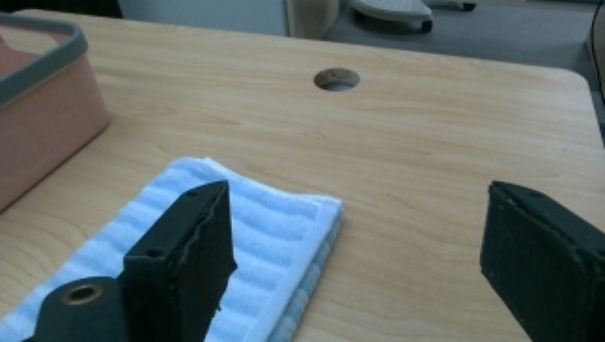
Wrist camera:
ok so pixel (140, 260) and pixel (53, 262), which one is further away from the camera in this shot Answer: pixel (53, 262)
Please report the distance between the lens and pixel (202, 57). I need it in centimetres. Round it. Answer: 50
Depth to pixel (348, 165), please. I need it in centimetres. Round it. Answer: 33
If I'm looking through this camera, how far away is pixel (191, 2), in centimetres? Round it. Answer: 157
